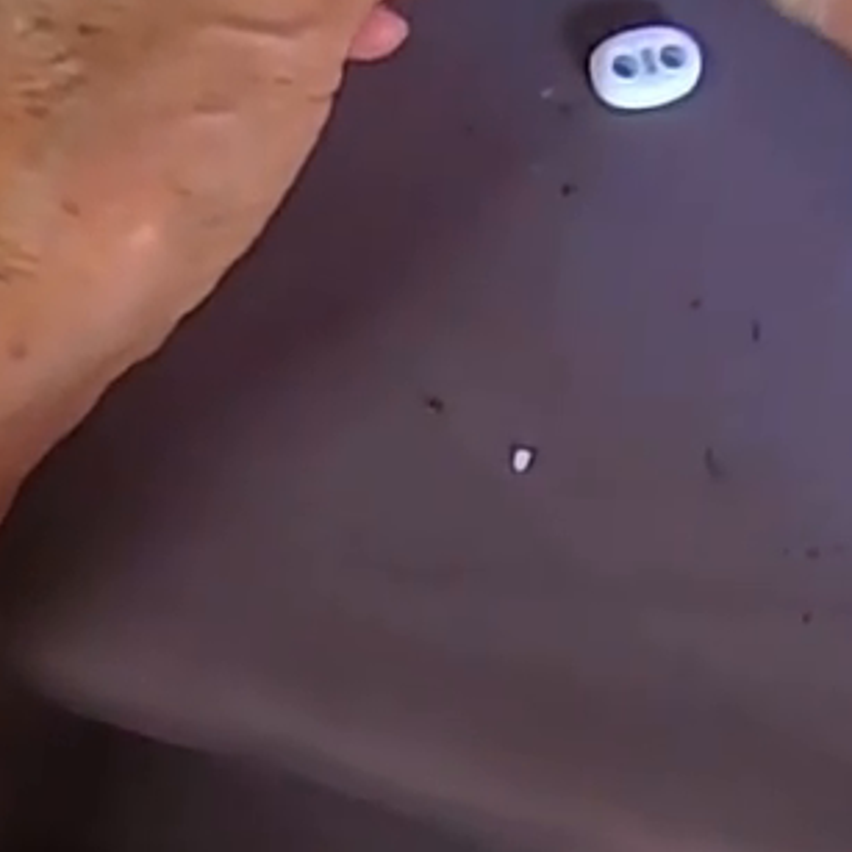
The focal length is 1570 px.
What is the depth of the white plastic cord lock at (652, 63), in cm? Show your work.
Endpoints: (587, 68), (703, 68)
Real span ≈ 2.4 cm
Span in the image = 703 − 587 = 116 px
Distance from the camera = focal length × real span / span in the image = 1570 × 2.4 / 116 = 32.5 cm
